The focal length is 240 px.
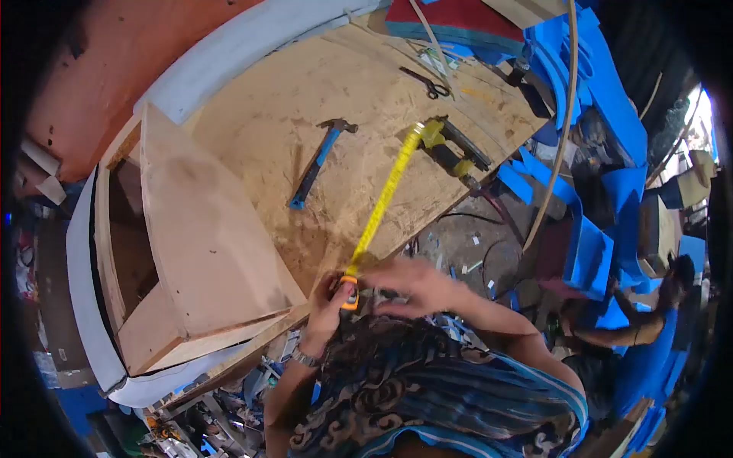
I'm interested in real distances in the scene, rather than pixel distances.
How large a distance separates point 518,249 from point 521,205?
0.332 m

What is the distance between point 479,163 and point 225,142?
815 millimetres

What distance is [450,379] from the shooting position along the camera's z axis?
209mm

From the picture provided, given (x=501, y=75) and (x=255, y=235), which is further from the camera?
(x=501, y=75)

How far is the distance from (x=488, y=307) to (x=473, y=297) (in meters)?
0.033

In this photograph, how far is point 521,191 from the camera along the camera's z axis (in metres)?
1.391

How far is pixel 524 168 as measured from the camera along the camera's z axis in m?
1.397

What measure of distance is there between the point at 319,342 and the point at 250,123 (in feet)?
2.338

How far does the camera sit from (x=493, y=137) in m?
0.598

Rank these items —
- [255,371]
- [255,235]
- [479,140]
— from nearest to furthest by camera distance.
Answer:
[255,235] < [479,140] < [255,371]

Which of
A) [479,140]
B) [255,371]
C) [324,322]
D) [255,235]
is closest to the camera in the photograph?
[324,322]

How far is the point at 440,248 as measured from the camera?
140.5cm

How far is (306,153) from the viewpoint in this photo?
620 mm

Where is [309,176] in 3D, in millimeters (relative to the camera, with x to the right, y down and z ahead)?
(-157, -132, 584)

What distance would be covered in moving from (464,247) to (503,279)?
36.8 centimetres

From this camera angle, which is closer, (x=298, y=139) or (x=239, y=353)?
(x=239, y=353)

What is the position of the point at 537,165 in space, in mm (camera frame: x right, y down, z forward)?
(1265, -472, 1402)

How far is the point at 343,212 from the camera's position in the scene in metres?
0.576

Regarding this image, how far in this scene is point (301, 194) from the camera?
57.6cm

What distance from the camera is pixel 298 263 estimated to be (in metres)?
0.553

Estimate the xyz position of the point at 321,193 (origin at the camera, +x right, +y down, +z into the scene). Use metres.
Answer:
(-0.125, -0.087, 0.590)

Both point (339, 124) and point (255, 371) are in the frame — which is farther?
point (255, 371)

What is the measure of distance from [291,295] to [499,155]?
0.680 metres
